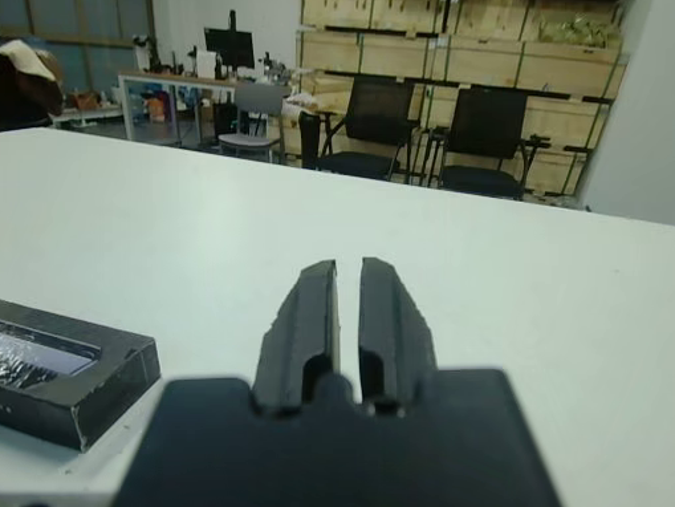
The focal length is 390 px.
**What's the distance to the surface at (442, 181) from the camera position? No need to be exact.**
It's about 2.3 m away.

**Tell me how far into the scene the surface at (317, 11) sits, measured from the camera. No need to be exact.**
2.9 m.

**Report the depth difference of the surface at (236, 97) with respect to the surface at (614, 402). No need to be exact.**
Roughly 2.6 m farther from the camera.

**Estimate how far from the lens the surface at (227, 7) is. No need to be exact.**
4.1 m from the camera.

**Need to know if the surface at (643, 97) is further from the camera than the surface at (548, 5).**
No.

